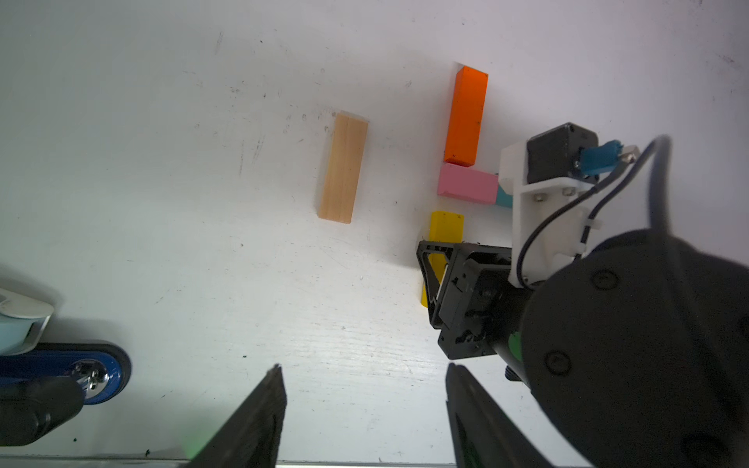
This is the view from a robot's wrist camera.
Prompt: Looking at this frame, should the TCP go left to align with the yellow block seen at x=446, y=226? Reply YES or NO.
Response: NO.

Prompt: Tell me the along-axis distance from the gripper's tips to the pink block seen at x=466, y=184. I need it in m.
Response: 0.187 m.

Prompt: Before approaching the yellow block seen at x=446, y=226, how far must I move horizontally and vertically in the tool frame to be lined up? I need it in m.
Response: 0.072 m to the right, 0.023 m down.

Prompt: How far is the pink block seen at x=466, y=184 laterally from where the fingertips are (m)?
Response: 0.094 m to the right.

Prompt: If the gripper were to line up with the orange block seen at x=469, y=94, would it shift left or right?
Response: Right.

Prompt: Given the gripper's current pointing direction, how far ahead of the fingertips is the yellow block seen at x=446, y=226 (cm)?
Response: 16.6 cm.

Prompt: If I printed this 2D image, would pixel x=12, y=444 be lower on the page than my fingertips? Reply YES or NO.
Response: YES.

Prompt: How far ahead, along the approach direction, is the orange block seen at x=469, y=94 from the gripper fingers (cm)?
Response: 22.5 cm.

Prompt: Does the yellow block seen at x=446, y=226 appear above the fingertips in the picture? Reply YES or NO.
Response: YES.

